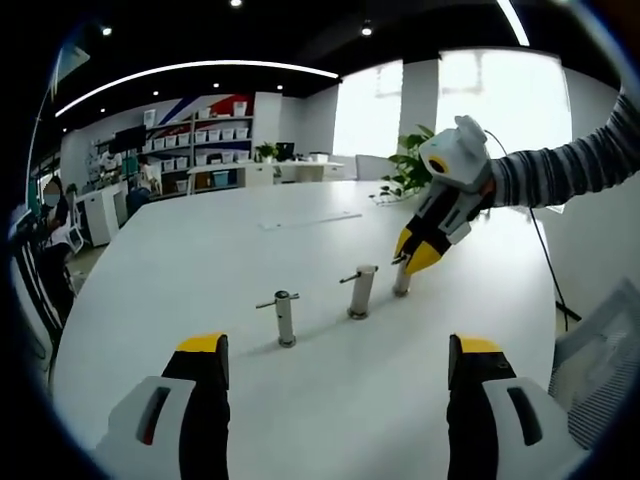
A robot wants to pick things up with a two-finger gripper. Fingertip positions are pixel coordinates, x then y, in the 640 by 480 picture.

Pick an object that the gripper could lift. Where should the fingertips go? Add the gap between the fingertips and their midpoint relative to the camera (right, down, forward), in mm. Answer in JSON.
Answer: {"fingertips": [[239, 334], [317, 307]], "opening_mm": 79, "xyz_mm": [-48, 69, 180]}

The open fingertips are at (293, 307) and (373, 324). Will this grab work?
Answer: No

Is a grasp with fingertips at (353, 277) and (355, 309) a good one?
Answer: Yes

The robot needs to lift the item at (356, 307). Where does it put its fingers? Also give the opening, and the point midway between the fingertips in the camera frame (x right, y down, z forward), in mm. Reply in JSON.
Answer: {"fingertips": [[320, 287], [390, 295]], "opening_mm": 78, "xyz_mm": [24, 51, 227]}

